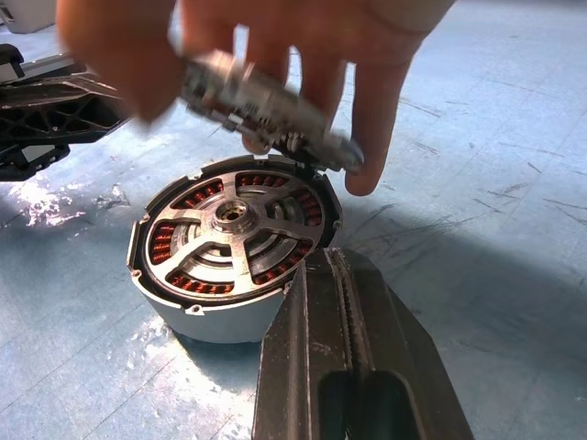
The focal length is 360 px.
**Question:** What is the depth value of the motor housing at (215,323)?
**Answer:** Roughly 13.1cm from the viewpoint.

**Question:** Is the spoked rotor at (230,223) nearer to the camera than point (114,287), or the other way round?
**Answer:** The nearer one is the spoked rotor at (230,223).

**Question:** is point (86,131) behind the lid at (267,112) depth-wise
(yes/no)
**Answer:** Yes.

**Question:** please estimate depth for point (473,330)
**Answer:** The depth is 14.0cm.

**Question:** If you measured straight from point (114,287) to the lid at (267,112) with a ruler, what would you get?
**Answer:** Looks like 12.6cm.

